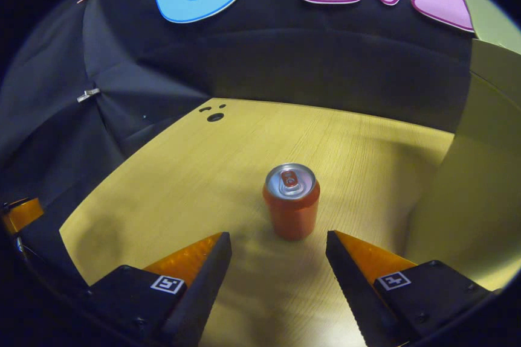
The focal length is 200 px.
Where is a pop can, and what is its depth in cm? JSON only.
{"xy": [291, 201], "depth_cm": 18.2}
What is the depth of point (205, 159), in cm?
42.0
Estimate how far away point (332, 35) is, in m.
0.31
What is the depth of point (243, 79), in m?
0.53
